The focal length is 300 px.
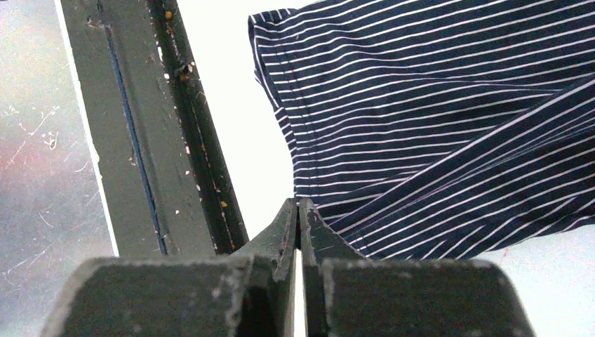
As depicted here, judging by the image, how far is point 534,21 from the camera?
179mm

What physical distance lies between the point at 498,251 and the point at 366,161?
0.098 meters

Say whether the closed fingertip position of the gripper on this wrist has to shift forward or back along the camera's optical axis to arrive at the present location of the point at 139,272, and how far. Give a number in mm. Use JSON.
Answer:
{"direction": "back", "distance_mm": 116}

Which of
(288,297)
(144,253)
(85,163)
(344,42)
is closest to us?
(288,297)

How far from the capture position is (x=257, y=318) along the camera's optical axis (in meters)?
0.036

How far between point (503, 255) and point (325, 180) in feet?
0.394

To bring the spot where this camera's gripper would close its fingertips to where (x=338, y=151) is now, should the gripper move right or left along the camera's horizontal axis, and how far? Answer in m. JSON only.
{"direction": "right", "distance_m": 0.028}

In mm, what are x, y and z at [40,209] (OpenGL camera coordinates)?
(-316, -48, -363)

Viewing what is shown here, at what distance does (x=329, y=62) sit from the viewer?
218 mm

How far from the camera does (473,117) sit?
18.9cm

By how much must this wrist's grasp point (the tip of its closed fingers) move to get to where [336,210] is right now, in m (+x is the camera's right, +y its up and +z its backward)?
(0.026, -0.011, -0.064)

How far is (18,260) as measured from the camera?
14.96 inches

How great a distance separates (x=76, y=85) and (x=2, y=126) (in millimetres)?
159

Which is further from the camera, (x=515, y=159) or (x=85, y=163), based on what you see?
(x=85, y=163)

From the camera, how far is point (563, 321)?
0.561 ft

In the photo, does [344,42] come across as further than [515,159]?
Yes

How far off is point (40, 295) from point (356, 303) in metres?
0.479

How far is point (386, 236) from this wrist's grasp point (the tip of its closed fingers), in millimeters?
86

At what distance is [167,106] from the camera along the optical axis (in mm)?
287

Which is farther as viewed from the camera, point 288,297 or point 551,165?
point 551,165

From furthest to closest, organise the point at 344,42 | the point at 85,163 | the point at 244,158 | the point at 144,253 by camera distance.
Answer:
the point at 85,163 → the point at 144,253 → the point at 244,158 → the point at 344,42

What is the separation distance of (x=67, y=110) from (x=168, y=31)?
6.34 inches

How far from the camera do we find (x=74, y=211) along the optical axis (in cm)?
33.6

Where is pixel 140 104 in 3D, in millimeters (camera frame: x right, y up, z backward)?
(-159, 65, -300)

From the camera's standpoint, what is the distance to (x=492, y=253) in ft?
0.607

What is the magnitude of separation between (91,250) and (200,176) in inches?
6.57

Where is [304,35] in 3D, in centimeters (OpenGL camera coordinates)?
(0.3, 10.1, -22.5)
